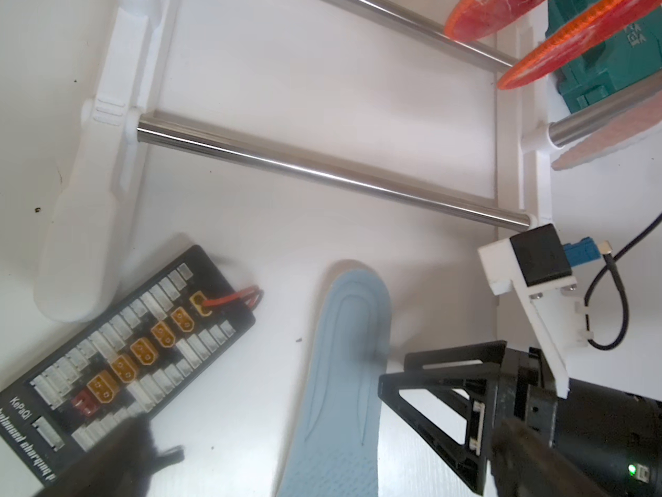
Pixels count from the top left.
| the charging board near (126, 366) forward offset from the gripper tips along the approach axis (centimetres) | 9.6 |
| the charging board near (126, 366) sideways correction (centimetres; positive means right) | -12.0 |
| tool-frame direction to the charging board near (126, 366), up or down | down |
